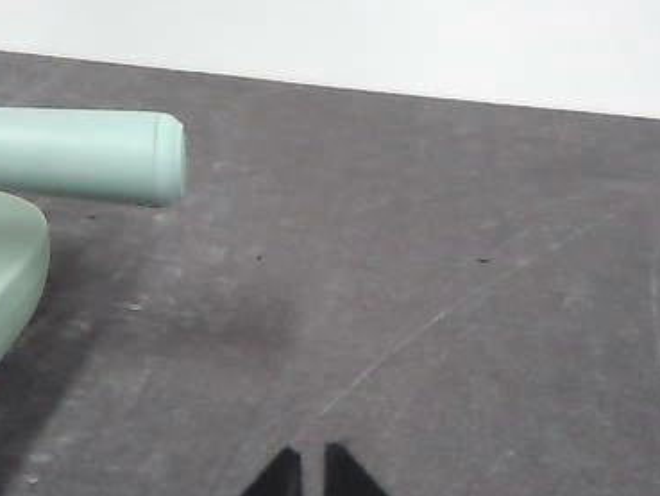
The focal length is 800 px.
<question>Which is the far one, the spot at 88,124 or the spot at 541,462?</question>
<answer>Farther: the spot at 541,462</answer>
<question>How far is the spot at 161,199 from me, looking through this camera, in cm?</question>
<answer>It's roughly 27.3 cm from the lens.</answer>
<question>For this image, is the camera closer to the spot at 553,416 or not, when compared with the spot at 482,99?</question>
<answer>yes</answer>
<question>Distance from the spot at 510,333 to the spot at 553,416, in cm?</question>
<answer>It's about 6.3 cm.</answer>
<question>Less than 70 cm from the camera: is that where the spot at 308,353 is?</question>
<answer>yes</answer>
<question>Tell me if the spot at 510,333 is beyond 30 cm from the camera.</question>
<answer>yes</answer>
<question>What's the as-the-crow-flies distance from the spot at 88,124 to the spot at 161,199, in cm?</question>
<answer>3.4 cm or so.</answer>
